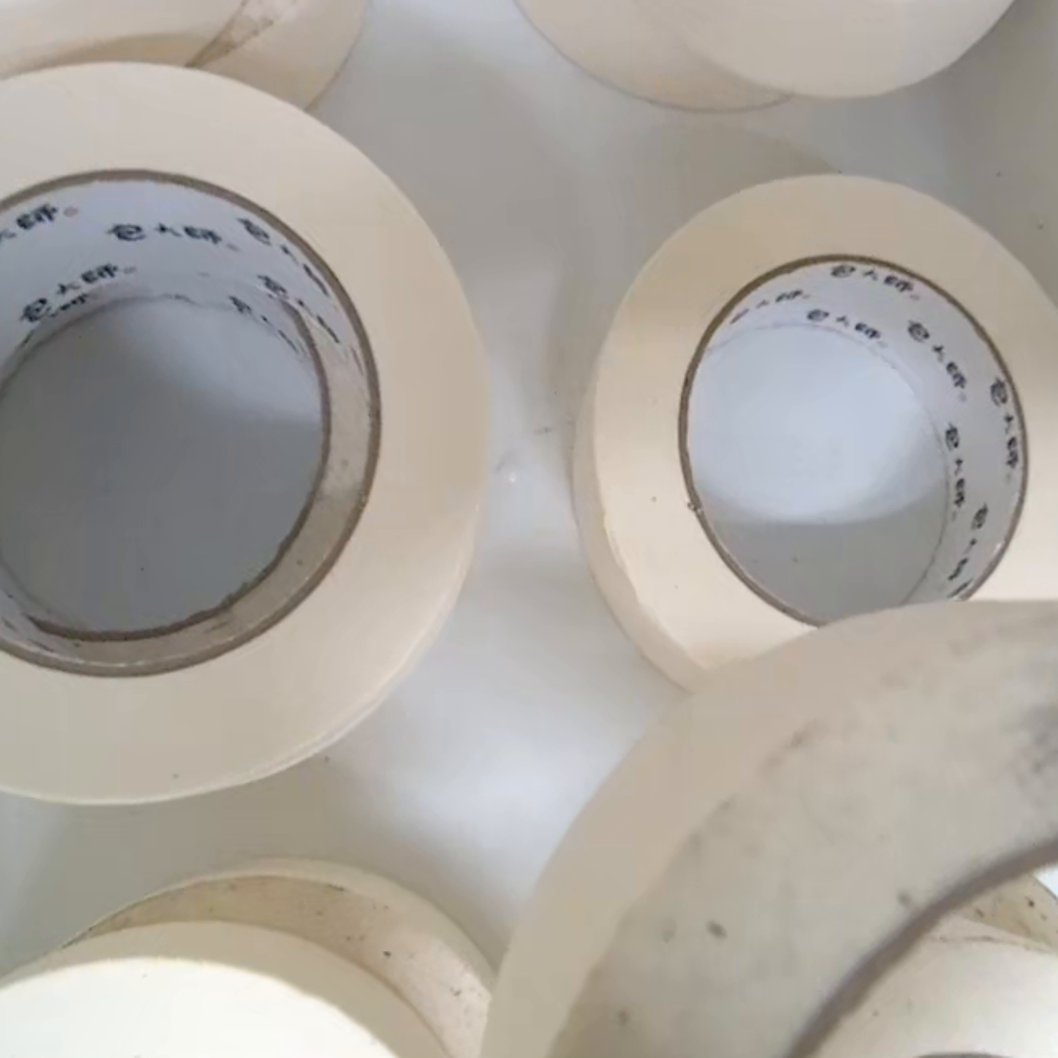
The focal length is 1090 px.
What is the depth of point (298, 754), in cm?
17.6
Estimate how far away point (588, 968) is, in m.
0.079
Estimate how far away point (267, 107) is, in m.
0.191
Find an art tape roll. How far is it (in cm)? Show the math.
Location: (91, 188)
Edge pixels: (110, 65), (110, 801)
Size in pixels = 801 - 65 = 736 px
Physical size ≈ 11.6 cm
Distance = focal length * physical size / size in pixels = 1090 * 11.6 / 736 = 17.2 cm
